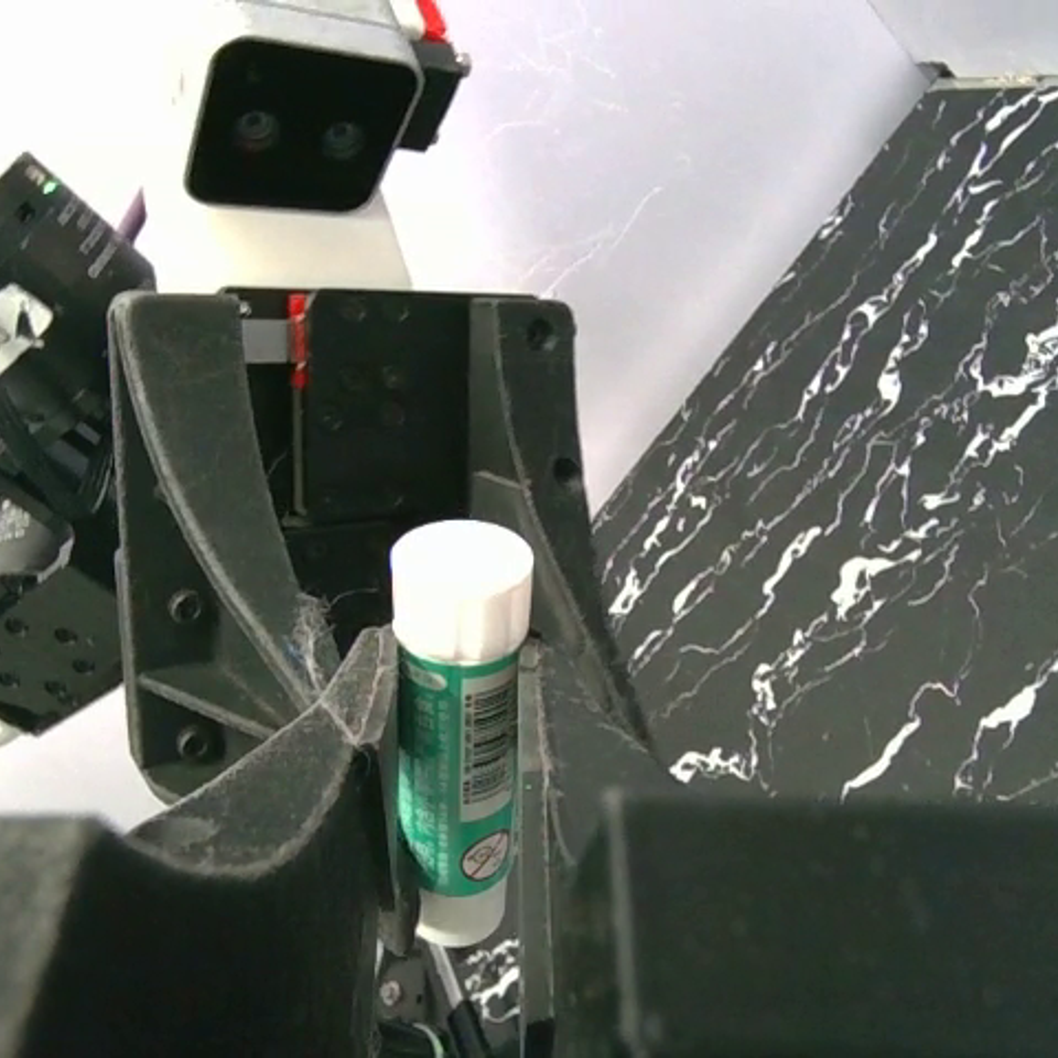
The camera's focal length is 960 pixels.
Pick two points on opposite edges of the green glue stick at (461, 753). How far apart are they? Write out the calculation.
Physical size ≈ 6.7 cm
Endpoints: (461, 521), (461, 944)
Size in pixels = 944 - 521 = 423 px
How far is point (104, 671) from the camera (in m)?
0.290
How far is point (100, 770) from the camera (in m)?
0.770
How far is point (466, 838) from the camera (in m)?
0.141
